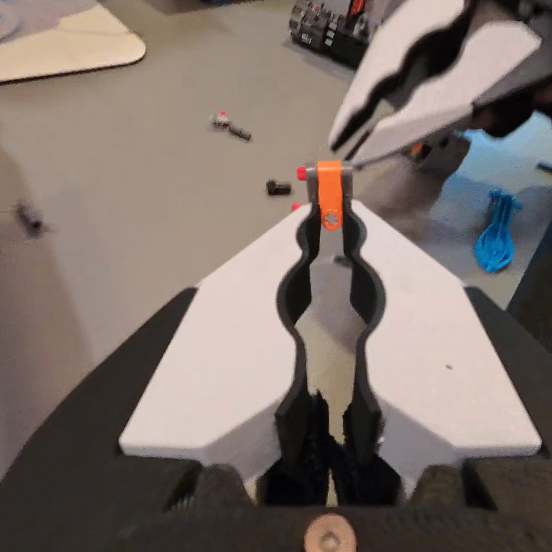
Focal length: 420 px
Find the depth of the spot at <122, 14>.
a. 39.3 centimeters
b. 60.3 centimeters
a. 39.3 centimeters
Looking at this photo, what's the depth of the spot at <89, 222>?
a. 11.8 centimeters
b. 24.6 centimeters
b. 24.6 centimeters
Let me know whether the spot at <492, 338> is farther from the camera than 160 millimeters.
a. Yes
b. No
b. No
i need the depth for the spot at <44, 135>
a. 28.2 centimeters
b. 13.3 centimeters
a. 28.2 centimeters
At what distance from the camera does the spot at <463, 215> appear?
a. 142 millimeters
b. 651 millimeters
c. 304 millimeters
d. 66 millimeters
c. 304 millimeters
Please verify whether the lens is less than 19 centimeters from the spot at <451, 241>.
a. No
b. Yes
a. No
